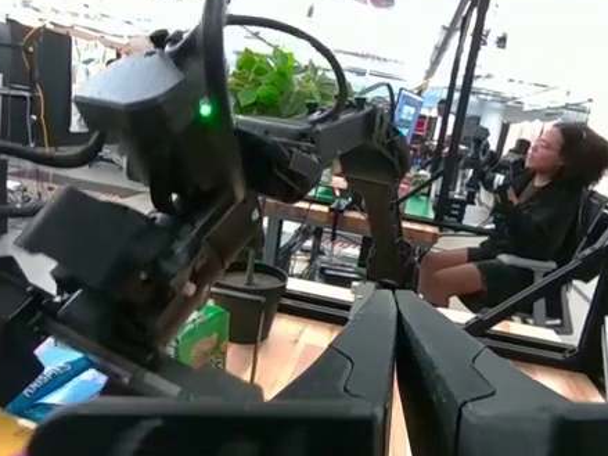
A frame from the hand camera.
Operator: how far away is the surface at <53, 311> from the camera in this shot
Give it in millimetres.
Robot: 247 mm
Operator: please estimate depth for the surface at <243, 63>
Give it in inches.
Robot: 23.6 in
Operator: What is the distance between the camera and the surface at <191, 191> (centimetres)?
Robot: 26.8 cm
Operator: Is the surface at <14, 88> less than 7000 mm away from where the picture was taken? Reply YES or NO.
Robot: YES
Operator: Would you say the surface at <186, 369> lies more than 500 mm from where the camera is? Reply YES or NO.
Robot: NO
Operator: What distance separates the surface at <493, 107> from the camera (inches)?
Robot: 181.5 in
